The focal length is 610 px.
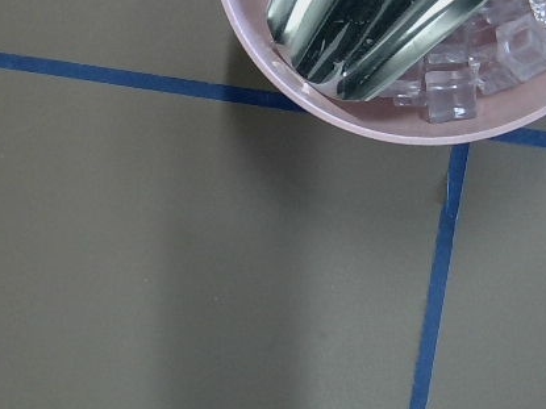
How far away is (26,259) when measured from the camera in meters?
0.40

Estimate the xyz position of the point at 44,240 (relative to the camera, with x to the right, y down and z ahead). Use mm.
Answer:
(-149, 23, 400)

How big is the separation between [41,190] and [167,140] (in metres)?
0.09

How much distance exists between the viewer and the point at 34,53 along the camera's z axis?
1.287 feet

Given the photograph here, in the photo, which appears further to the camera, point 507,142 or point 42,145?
point 42,145

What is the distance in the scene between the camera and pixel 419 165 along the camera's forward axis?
36.8cm

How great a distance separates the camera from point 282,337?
1.266 ft

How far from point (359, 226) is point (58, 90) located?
212 millimetres

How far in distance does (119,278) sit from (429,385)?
0.20 metres

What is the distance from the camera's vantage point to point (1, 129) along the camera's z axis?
0.40 metres

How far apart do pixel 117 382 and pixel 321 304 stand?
14.1 cm

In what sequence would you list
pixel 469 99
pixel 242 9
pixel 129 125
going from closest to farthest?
pixel 242 9
pixel 469 99
pixel 129 125

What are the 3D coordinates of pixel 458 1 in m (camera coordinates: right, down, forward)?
(0.088, -0.096, 0.281)

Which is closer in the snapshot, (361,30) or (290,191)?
(361,30)

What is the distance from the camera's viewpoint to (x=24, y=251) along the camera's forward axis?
0.40 metres

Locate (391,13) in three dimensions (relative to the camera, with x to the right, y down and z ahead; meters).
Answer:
(0.058, -0.094, 0.293)

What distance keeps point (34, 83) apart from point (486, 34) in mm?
279

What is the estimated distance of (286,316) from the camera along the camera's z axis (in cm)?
38.5

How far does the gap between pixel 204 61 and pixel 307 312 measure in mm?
170

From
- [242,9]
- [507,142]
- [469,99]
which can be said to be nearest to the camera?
[242,9]

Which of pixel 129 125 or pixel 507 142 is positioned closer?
pixel 507 142

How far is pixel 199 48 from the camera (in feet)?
1.25

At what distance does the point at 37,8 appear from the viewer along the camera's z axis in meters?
0.39
